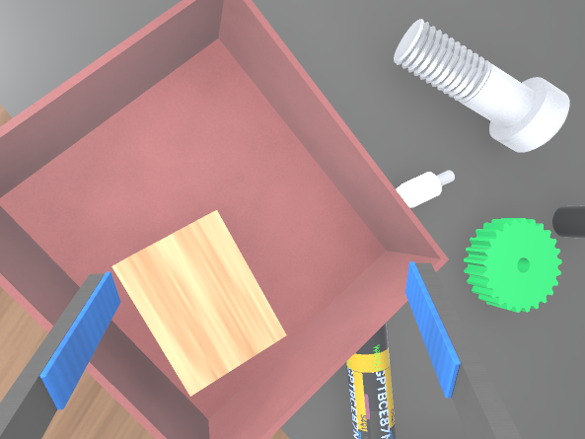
So how far away from us is the gear at (x=501, y=260) in this picture (mm)?
184

How much is the distance from the block at (x=200, y=301) to the tray at (x=177, y=163) (mm)?
60

Can you estimate how far the cap at (x=582, y=221) is from the battery at (x=372, y=400) (mm)?
131

Would you say the plug at (x=424, y=187) or the block at (x=200, y=301) is farther from the camera?
plug

Find the real distance, not the image one, between the gear at (x=501, y=260) and the plug at (x=424, y=187). In mm, please.
51

Can you tell how far the battery at (x=372, y=400) is from the camera (mm)?
164

